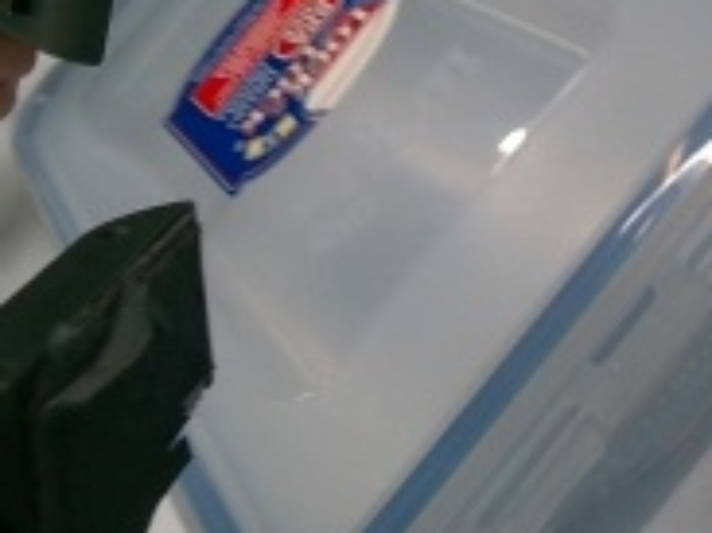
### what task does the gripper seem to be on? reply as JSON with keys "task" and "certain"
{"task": "picking up or placing a small printed packet at a clear plastic container", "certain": false}

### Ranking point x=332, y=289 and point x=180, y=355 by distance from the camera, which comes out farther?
point x=332, y=289

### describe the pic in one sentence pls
Dark gripper jaws at the left edge are over a clear plastic container with blue edging, with a small blue, red and white printed wrapper near the top.

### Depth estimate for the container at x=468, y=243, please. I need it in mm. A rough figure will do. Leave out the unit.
120

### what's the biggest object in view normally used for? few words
storing food or small items

